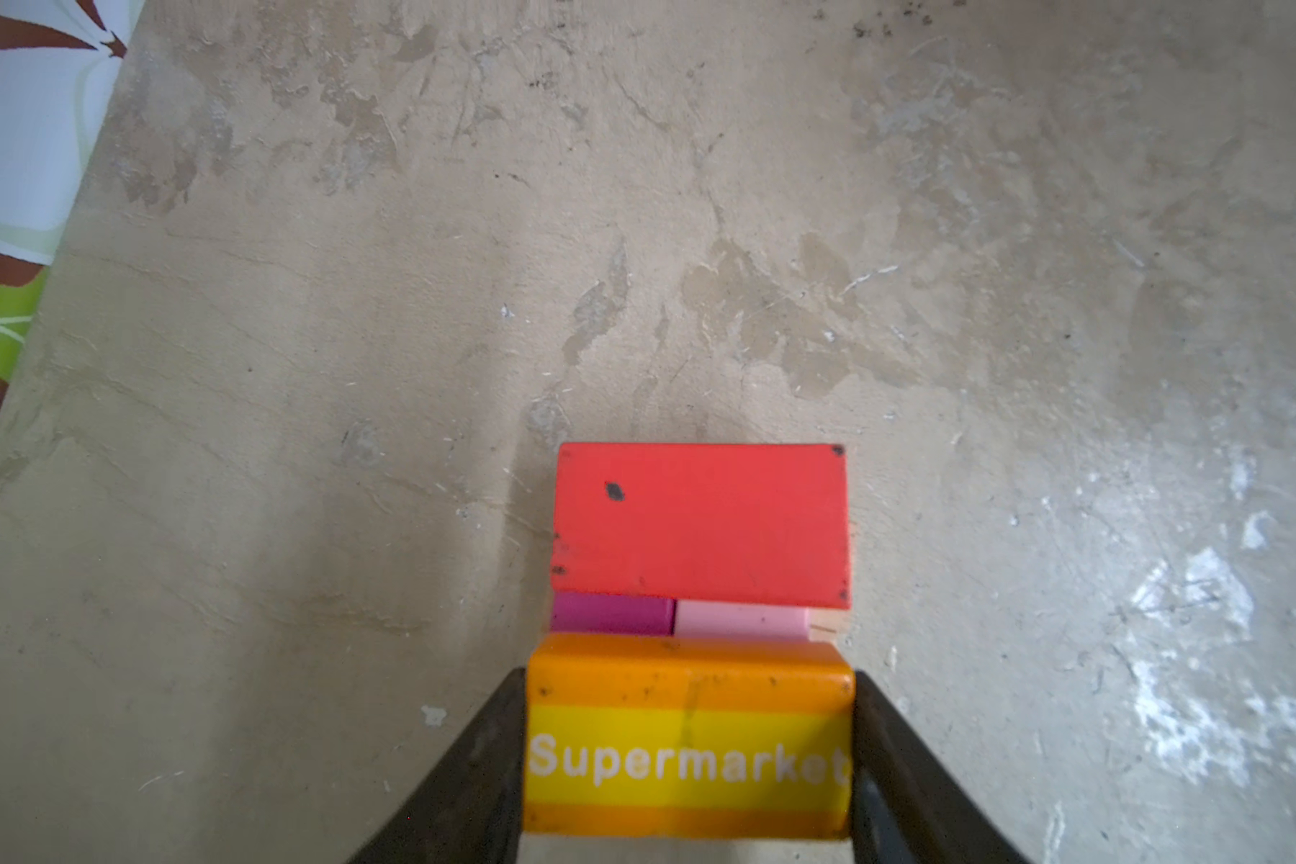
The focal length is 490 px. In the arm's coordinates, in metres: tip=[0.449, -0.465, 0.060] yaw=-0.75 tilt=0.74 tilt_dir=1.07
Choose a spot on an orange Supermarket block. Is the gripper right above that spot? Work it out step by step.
Orange Supermarket block: at (684, 736)
Where the gripper would land: (684, 706)
Error right in the image ≈ 0.001 m
Error up in the image ≈ -0.001 m
Image right, in the arm's axes = (cos(yaw), sin(yaw)) = (cos(-0.75), sin(-0.75)) = (0.732, -0.682)
Image up, in the arm's axes = (-sin(yaw), cos(yaw)) = (0.682, 0.732)
Move = error right * image right + error up * image up = 0.001 * (0.732, -0.682) + (-0.001) * (0.682, 0.732) = (0.000, -0.001) m
Target = tip + move = (0.449, -0.465) + (0.000, -0.001) = (0.449, -0.466) m
Length of the move = sqrt(0.000^2 + (-0.001)^2) = 0.001 m
Lined up (within 0.02 m)? 0.001 < 0.02, so yes
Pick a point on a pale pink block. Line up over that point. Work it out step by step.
Pale pink block: at (703, 619)
Where the gripper would land: (684, 706)
Error right in the image ≈ 0.003 m
Error up in the image ≈ 0.015 m
Image right, in the arm's axes = (cos(yaw), sin(yaw)) = (cos(-0.75), sin(-0.75)) = (0.732, -0.682)
Image up, in the arm's axes = (-sin(yaw), cos(yaw)) = (0.682, 0.732)
Move = error right * image right + error up * image up = 0.003 * (0.732, -0.682) + 0.015 * (0.682, 0.732) = (0.012, 0.009) m
Target = tip + move = (0.449, -0.465) + (0.012, 0.009) = (0.461, -0.456) m
Length of the move = sqrt(0.012^2 + 0.009^2) = 0.015 m
Lined up already (within 0.02 m)? 0.015 < 0.02, so yes
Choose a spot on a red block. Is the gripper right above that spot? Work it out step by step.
Red block: at (679, 520)
Where the gripper would land: (684, 706)
Error right in the image ≈ 0.000 m
Error up in the image ≈ 0.033 m
Image right, in the arm's axes = (cos(yaw), sin(yaw)) = (cos(-0.75), sin(-0.75)) = (0.732, -0.682)
Image up, in the arm's axes = (-sin(yaw), cos(yaw)) = (0.682, 0.732)
Move = error right * image right + error up * image up = 0.000 * (0.732, -0.682) + 0.033 * (0.682, 0.732) = (0.023, 0.024) m
Target = tip + move = (0.449, -0.465) + (0.023, 0.024) = (0.472, -0.441) m
Length of the move = sqrt(0.023^2 + 0.024^2) = 0.033 m
Lined up (within 0.02 m)? 0.033 >= 0.02, so no
